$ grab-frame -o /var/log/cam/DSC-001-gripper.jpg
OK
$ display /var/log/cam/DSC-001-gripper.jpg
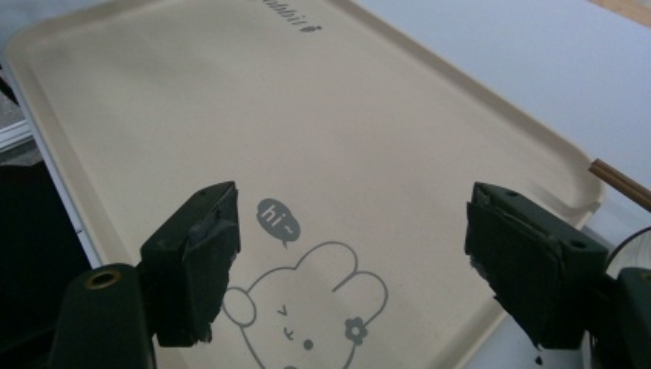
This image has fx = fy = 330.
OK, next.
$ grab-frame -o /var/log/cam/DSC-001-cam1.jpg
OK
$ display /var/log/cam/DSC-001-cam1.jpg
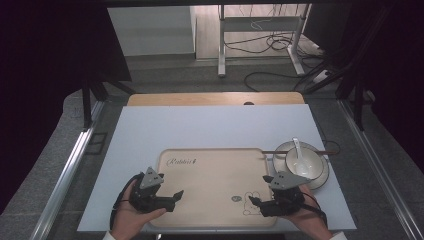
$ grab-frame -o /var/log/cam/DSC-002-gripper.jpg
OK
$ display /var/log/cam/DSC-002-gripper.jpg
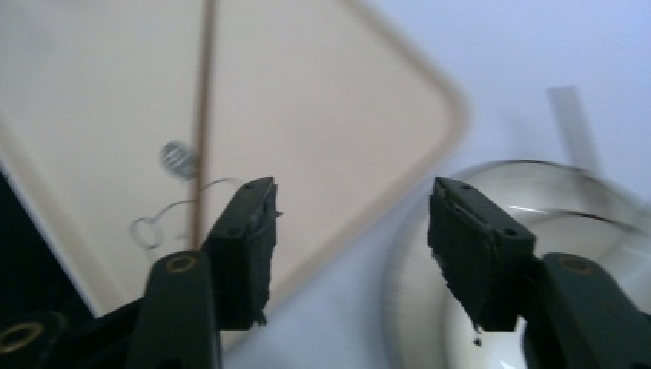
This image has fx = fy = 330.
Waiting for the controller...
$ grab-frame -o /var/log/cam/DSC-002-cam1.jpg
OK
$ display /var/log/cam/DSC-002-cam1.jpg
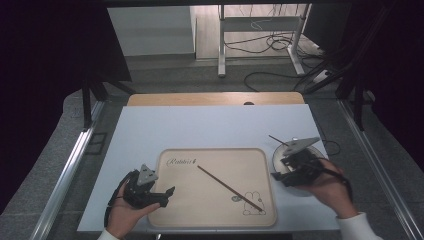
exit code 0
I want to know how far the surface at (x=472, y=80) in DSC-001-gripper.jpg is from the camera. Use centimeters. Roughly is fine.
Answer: 26
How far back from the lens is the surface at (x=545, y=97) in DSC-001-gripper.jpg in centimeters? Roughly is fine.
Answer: 27
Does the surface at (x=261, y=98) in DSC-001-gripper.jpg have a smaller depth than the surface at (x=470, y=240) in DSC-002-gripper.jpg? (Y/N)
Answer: N.
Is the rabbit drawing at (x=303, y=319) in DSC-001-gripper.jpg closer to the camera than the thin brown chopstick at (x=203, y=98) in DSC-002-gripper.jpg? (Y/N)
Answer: Y.
